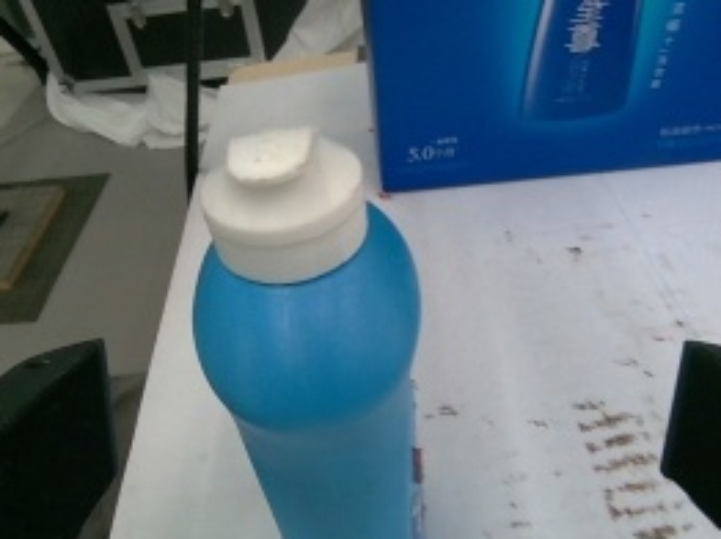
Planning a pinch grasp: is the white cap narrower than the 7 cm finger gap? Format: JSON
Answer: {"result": true}
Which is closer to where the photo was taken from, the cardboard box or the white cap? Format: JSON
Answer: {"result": "white cap"}
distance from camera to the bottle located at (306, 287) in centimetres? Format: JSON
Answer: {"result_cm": 11.5}
